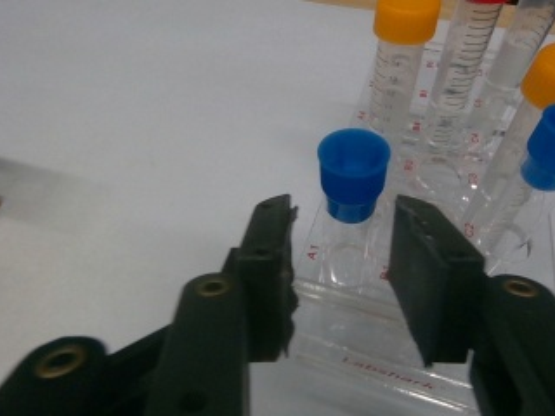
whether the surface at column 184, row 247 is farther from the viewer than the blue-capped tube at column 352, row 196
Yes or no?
Yes.
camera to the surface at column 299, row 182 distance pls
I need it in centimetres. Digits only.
23.2
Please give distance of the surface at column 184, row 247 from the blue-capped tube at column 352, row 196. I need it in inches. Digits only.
5.7
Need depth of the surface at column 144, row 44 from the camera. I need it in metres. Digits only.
0.340
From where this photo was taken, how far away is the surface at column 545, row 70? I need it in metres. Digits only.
0.096
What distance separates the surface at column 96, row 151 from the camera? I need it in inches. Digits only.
10.2
